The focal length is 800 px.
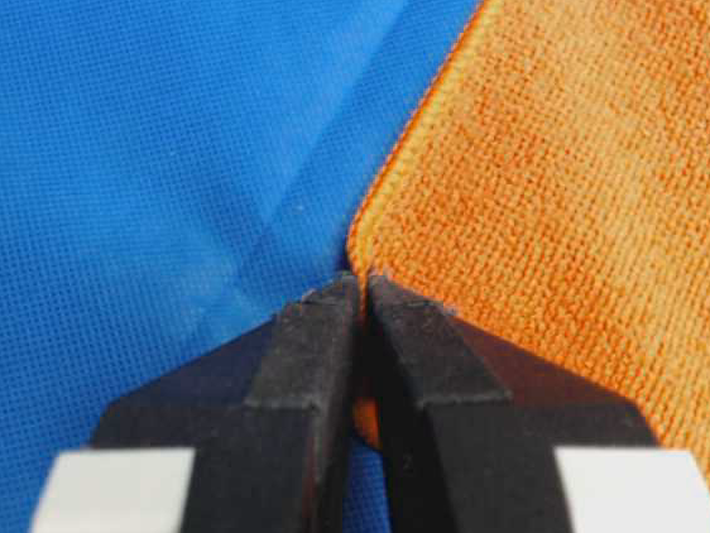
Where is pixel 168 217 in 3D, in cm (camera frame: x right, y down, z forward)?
(-3.5, -0.9, 15.2)

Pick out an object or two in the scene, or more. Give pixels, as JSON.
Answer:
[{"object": "orange towel", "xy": [570, 162]}]

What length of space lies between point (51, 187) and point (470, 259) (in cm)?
8.4

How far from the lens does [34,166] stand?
15.3 cm

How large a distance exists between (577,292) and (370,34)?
68 mm

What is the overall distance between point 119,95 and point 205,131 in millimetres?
19

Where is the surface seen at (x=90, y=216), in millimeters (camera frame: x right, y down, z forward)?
(-50, -9, 151)

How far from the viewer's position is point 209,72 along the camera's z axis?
6.27 inches

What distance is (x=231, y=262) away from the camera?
0.504ft

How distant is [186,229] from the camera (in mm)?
151

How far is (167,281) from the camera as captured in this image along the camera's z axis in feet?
0.49

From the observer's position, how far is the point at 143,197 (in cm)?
15.2

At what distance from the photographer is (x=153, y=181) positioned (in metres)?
0.15

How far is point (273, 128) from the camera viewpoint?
15.7 cm

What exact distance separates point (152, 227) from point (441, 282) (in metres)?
0.06
